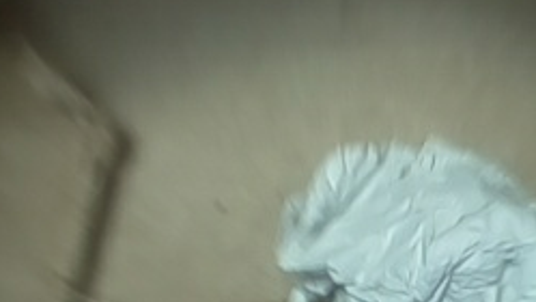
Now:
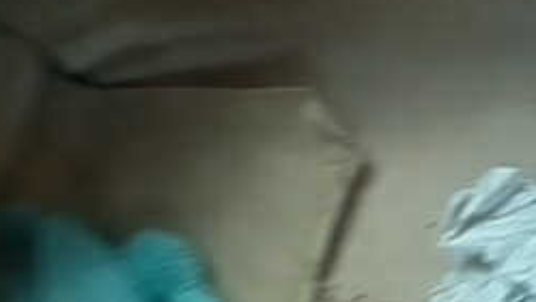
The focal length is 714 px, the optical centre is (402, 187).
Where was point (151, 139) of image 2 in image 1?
out of view
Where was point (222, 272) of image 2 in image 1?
out of view
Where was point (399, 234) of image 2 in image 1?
[179, 224]
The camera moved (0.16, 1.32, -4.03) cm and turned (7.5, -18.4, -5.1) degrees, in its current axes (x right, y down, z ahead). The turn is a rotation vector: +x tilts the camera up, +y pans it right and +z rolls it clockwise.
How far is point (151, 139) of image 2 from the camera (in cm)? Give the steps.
In image 1: out of view, so can't triangulate
Depth by eye ≈ 21.4 cm
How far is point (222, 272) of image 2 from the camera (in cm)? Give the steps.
In image 1: out of view, so can't triangulate
Depth by eye ≈ 19.8 cm
